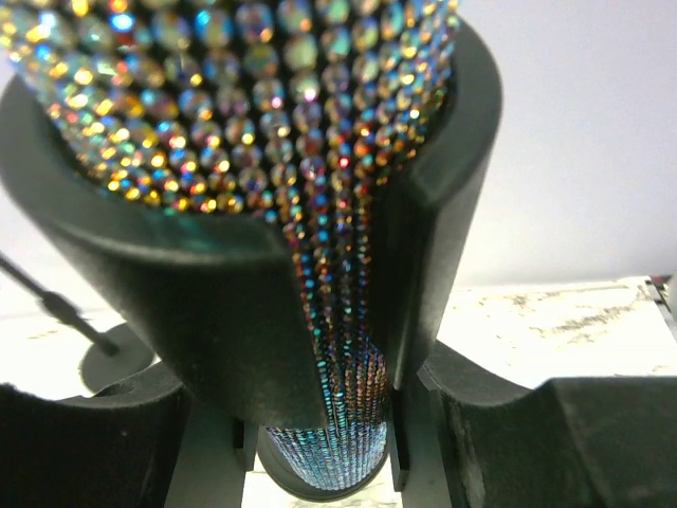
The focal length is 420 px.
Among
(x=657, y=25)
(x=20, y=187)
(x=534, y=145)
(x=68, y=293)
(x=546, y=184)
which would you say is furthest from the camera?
(x=68, y=293)

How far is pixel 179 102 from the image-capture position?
1.70 inches

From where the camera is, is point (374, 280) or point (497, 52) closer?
point (374, 280)

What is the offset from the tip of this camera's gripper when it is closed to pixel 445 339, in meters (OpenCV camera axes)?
(0.131, 0.080, 0.348)

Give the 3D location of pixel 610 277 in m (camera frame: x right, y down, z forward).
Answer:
(0.333, 0.027, 0.508)

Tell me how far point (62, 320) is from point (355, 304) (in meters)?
0.540

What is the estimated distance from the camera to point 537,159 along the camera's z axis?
391 millimetres

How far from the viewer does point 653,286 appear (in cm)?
49.2

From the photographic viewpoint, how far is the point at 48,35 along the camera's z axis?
0.129ft

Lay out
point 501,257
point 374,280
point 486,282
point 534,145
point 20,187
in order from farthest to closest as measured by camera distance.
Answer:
point 486,282 > point 501,257 > point 534,145 > point 374,280 > point 20,187

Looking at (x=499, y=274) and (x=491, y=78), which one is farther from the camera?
(x=499, y=274)

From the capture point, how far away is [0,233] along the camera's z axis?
52.9 cm

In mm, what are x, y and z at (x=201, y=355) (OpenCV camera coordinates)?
(-19, 13, 56)

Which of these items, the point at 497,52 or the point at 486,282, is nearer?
the point at 497,52

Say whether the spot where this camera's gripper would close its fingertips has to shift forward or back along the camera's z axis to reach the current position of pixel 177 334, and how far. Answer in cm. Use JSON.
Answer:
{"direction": "back", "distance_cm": 9.6}

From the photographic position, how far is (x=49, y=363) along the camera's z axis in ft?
1.963

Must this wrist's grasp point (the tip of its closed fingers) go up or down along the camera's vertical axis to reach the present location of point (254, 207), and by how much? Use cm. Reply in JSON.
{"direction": "up", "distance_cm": 2.6}

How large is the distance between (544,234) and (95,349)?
601mm

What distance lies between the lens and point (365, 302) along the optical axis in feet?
0.227

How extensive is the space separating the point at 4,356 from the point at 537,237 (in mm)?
772

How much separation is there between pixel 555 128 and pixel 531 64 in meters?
0.069

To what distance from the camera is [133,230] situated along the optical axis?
4.4cm

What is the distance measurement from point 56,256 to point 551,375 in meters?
0.636

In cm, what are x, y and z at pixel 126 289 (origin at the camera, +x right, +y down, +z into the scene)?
(-2.5, 0.4, 4.8)

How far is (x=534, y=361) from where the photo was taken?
0.458 metres

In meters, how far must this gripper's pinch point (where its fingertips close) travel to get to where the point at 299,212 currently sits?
0.098
